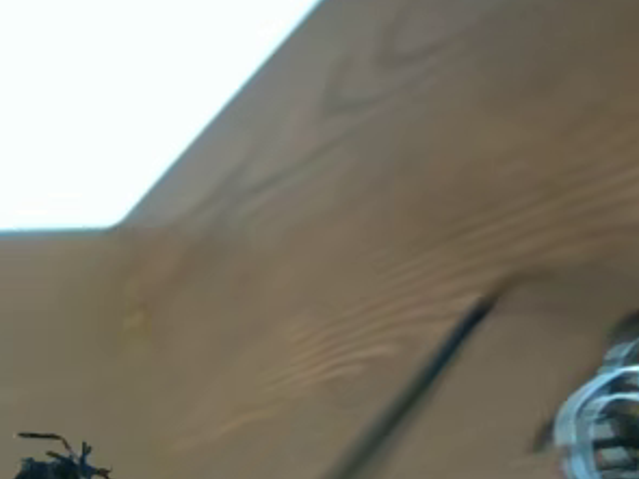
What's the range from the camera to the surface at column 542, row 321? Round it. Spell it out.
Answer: fifty-two centimetres
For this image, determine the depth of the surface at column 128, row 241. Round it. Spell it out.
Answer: one hundred eight centimetres
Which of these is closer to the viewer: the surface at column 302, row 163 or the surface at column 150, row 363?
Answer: the surface at column 302, row 163
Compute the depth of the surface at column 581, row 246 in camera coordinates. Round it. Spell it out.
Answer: forty-nine centimetres
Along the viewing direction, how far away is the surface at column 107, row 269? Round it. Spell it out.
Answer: one hundred eight centimetres
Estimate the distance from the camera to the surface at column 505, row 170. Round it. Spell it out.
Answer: fifty-four centimetres
